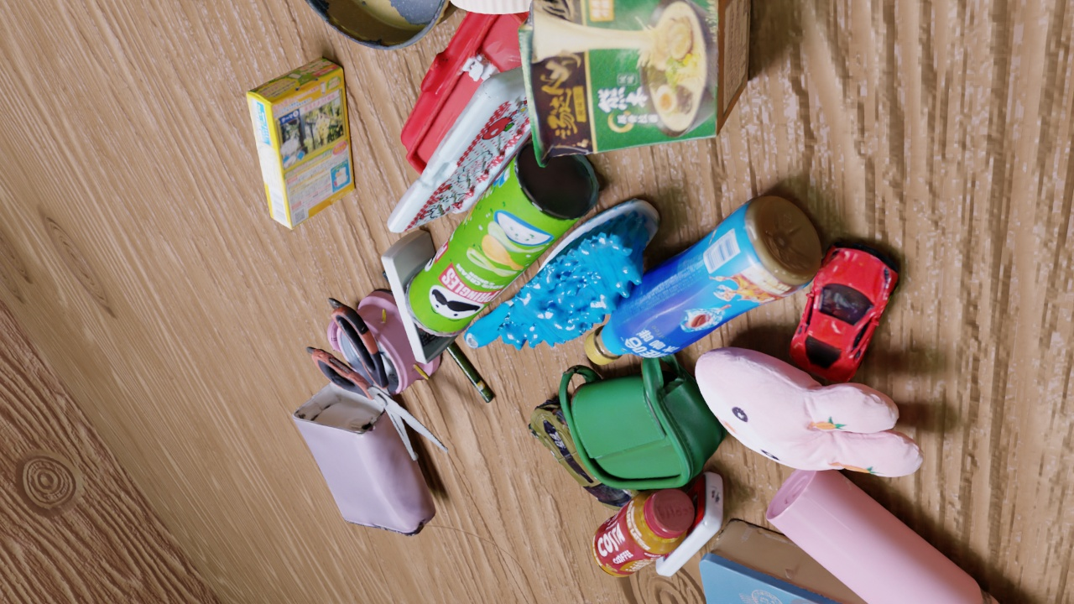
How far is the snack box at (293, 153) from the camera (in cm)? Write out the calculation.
Edge pixels: (292, 70), (319, 211)
Physical span ~ 13.4 cm
Apparent span = sqrt((319 - 292)**2 + (211 - 70)**2) = 144 px
Focal length ~ 770 px
Depth = focal length * physical span / apparent span = 770 * 13.4 / 144 = 71.7 cm
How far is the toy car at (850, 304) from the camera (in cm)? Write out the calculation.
Edge pixels: (871, 247), (812, 375)
Physical span ~ 9.3 cm
Apparent span = sqrt((871 - 812)**2 + (375 - 247)**2) = 141 px
Depth = focal length * physical span / apparent span = 770 * 9.3 / 141 = 50.8 cm
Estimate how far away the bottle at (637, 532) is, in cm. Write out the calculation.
Edge pixels: (599, 566), (689, 496)
Physical span ~ 10.7 cm
Apparent span = sqrt((689 - 599)**2 + (566 - 496)**2) = 114 px
Depth = focal length * physical span / apparent span = 770 * 10.7 / 114 = 72.3 cm
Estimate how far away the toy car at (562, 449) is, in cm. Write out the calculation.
Edge pixels: (537, 406), (622, 506)
Physical span ~ 13.2 cm
Apparent span = sqrt((622 - 537)**2 + (506 - 406)**2) = 131 px
Depth = focal length * physical span / apparent span = 770 * 13.2 / 131 = 77.6 cm
